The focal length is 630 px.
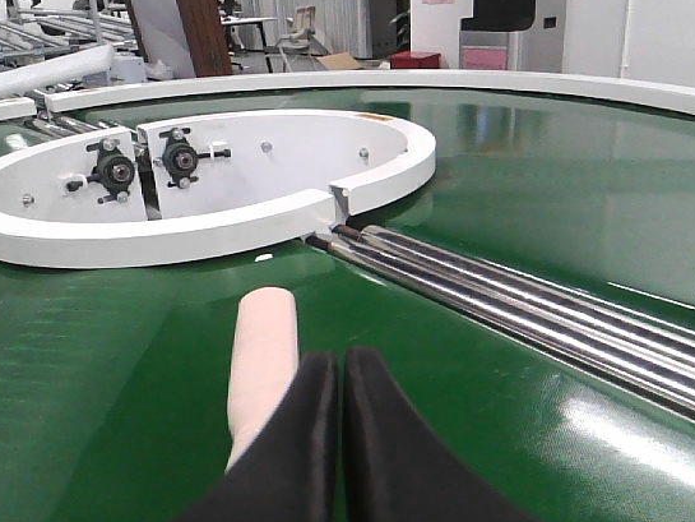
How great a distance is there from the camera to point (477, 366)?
433 millimetres

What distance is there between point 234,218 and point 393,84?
1047 mm

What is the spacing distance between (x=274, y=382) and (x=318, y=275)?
0.839 feet

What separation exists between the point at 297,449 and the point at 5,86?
1749 millimetres

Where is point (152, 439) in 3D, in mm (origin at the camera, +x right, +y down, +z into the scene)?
(-117, 107, 382)

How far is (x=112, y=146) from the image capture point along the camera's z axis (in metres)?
1.014

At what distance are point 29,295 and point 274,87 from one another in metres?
1.169

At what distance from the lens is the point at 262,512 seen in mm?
68

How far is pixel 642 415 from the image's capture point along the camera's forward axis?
0.380 metres

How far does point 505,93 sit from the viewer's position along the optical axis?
1379mm

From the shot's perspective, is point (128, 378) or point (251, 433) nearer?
point (251, 433)

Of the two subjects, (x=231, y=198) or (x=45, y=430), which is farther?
(x=231, y=198)

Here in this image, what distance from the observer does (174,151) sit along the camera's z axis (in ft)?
3.527

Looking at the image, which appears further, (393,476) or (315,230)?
(315,230)

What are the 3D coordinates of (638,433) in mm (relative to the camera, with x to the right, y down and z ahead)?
(164, 97, 367)

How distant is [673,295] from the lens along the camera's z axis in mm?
518

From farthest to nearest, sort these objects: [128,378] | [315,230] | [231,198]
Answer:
[231,198] > [315,230] > [128,378]

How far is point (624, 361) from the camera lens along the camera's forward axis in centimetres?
43.2

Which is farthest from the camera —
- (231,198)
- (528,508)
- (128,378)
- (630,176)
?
(231,198)

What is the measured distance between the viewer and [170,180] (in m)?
1.099

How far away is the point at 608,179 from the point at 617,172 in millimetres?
35

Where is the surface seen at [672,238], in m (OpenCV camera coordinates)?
(0.314, -0.023, 0.621)

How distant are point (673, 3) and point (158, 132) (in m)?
2.951
